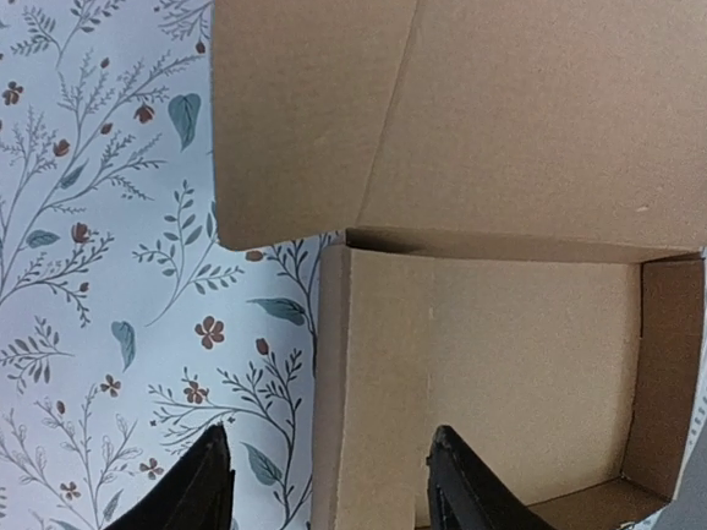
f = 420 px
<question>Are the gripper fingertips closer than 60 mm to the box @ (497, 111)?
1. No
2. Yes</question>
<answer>1. No</answer>
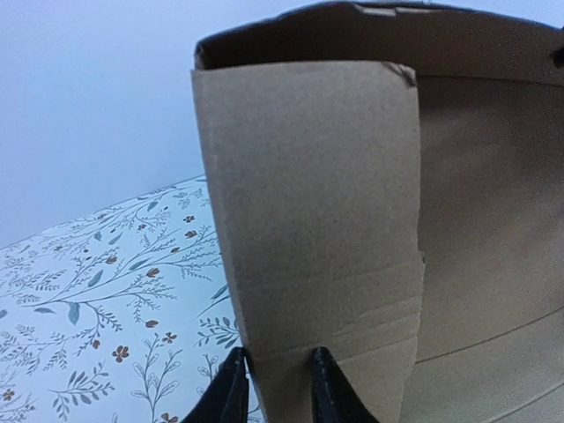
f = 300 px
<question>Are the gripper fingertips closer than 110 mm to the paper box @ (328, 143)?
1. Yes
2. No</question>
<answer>1. Yes</answer>
